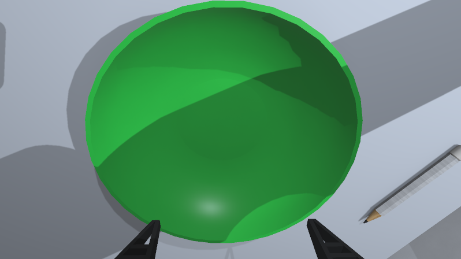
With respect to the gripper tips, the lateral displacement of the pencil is 0.172 m right.
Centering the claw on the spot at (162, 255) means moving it 0.065 m left and 0.164 m down.
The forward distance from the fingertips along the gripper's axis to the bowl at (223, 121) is 0.102 m.
